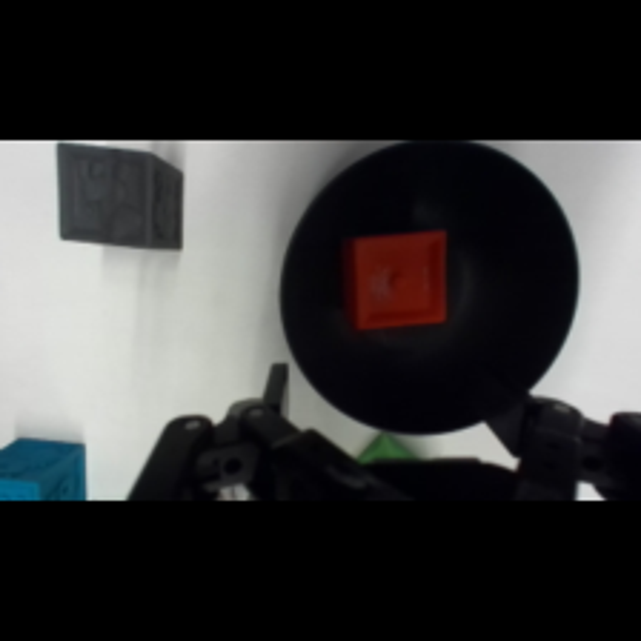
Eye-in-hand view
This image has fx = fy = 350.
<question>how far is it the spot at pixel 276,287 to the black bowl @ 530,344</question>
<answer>18.0 cm</answer>
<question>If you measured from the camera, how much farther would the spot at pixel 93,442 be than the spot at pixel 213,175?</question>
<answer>3.9 cm</answer>
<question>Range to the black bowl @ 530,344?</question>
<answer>22.7 cm</answer>
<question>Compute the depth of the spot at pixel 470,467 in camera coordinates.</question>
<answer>8.6 cm</answer>
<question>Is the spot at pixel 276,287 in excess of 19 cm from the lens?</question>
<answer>yes</answer>
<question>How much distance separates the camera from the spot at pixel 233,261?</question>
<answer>26.0 cm</answer>
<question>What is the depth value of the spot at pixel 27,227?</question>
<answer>25.4 cm</answer>
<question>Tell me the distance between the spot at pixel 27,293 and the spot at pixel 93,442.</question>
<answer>12.8 cm</answer>
